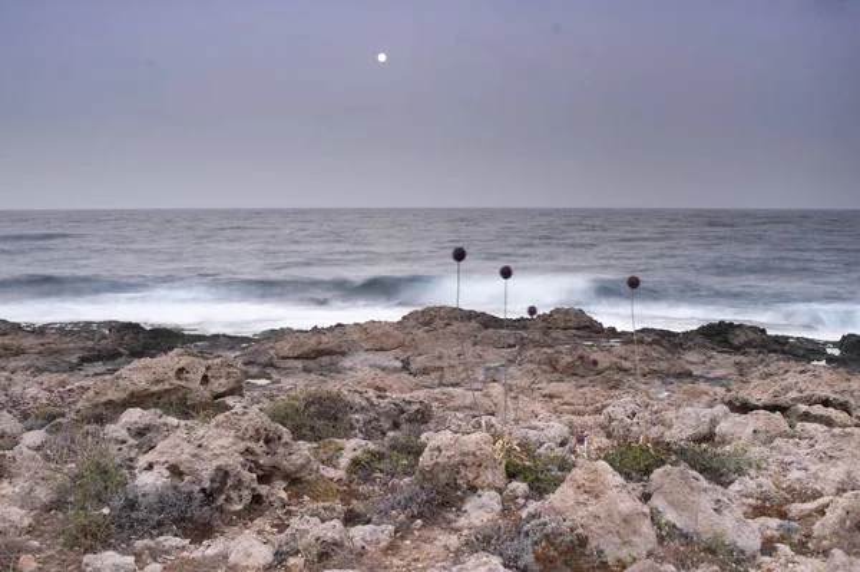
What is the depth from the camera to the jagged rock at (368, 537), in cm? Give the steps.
Edge pixels: (348, 536), (394, 536)
Real size parallel to the image plane ≈ 27.8 cm
Size in pixels = 394 - 348 = 46 px
Focal length ≈ 700 px
Distance = focal length · real size / size in pixels = 700 · 27.8 / 46 = 423.0 cm
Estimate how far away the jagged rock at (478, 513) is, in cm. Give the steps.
Edge pixels: (453, 526), (501, 498)
Real size parallel to the image plane ≈ 36.0 cm
Size in pixels = √((501 - 453)² + (526 - 498)²) = 56 px
Distance = focal length · real size / size in pixels = 700 · 36.0 / 56 = 450.0 cm
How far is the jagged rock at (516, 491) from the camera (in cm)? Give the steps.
Edge pixels: (503, 491), (529, 491)
Real size parallel to the image plane ≈ 18.0 cm
Size in pixels = 529 - 503 = 26 px
Distance = focal length · real size / size in pixels = 700 · 18.0 / 26 = 484.6 cm
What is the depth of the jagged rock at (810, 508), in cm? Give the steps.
Edge pixels: (785, 510), (833, 499)
Real size parallel to the image plane ≈ 31.7 cm
Size in pixels = √((833 - 785)² + (510 - 499)²) = 49 px
Distance = focal length · real size / size in pixels = 700 · 31.7 / 49 = 452.9 cm
